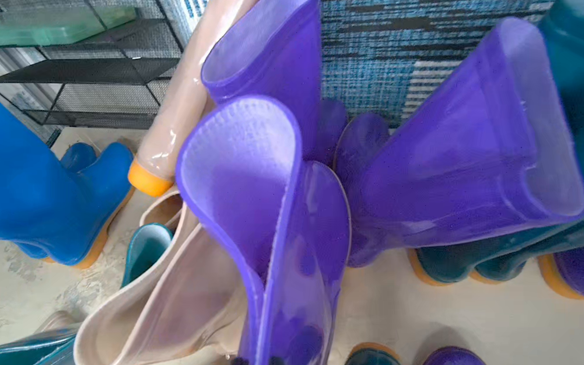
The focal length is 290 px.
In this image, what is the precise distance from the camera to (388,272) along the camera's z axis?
0.424 metres

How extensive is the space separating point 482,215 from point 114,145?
59.1cm

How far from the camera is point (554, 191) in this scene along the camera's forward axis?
0.633 ft

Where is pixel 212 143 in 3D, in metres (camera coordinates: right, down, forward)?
(-0.034, -0.015, 0.122)

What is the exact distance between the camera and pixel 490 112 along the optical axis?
24.1 cm

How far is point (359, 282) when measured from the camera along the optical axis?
41.8cm

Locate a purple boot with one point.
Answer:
(250, 223)

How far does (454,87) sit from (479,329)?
0.924 ft

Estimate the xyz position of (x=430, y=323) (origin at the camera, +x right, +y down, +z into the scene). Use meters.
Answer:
(0.173, 0.169, 0.385)

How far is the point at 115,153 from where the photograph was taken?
21.23 inches

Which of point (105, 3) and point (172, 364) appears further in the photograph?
point (105, 3)

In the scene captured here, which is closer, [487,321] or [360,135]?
[487,321]

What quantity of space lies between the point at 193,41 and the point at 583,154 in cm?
35.8

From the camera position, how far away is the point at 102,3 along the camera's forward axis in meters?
0.478

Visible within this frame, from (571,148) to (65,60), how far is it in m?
0.731

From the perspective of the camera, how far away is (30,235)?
36.3 centimetres

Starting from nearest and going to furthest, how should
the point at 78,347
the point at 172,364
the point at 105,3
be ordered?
the point at 78,347 < the point at 172,364 < the point at 105,3

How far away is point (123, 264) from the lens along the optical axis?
466 mm
